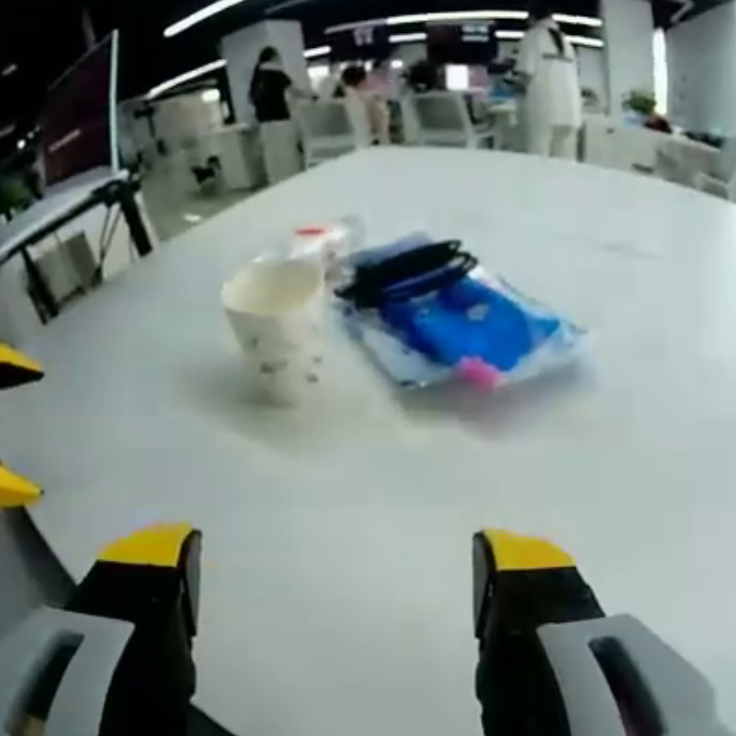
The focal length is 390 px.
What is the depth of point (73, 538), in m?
0.197
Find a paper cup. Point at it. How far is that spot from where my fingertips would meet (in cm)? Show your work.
Where the fingertips would meet: at (362, 508), depth ~ 12.8 cm
Paper cup: at (274, 300), depth ~ 28.0 cm
Ahead = object depth - fingertip depth = 28.0 - 12.8 = 15.2 cm
Right of the fingertips ~ -5.2 cm
Down from the fingertips ~ -9.0 cm
Distance = sqrt(ahead**2 + right**2 + down**2) = sqrt(15.2**2 + (-5.2)**2 + (-9.0)**2) = 18.4 cm
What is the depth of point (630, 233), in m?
0.430
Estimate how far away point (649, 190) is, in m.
0.596
